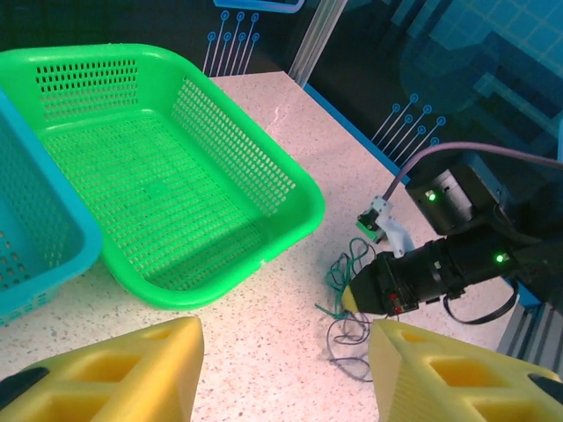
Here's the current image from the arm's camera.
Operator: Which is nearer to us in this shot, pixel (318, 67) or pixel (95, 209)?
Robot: pixel (95, 209)
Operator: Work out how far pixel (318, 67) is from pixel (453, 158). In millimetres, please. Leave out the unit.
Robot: 602
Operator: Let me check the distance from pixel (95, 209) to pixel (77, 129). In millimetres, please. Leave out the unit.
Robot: 145
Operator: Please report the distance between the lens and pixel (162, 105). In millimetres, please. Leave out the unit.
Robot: 549
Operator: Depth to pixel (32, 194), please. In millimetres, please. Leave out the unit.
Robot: 317
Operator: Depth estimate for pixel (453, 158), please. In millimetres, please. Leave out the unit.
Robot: 320
